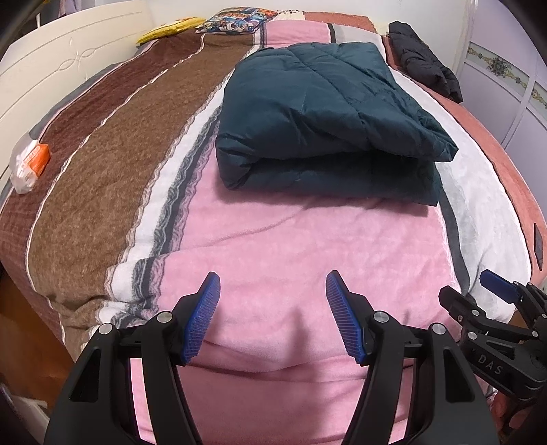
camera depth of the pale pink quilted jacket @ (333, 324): Pale pink quilted jacket not found.
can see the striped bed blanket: Yes.
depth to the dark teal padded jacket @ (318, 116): 15.5 cm.
